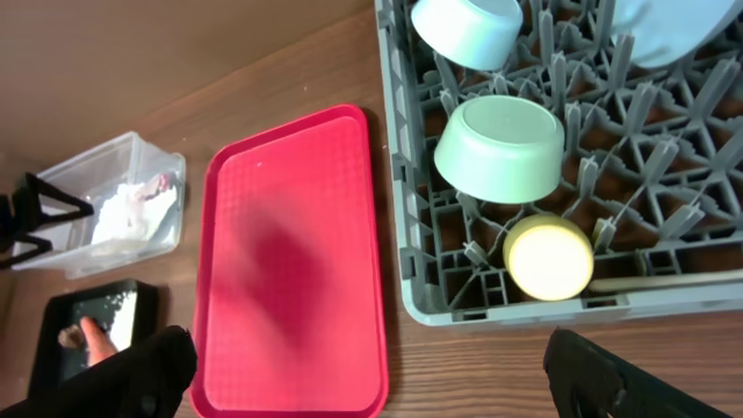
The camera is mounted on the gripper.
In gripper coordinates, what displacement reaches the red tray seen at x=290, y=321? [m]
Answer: 0.102 left, then 0.263 down, then 0.308 forward
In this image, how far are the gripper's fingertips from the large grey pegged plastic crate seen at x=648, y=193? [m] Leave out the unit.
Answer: 0.360
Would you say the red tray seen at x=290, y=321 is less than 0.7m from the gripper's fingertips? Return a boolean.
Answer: True
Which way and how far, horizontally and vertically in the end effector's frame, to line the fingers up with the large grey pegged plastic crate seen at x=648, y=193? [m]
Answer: 0.255 right, then 0.058 down
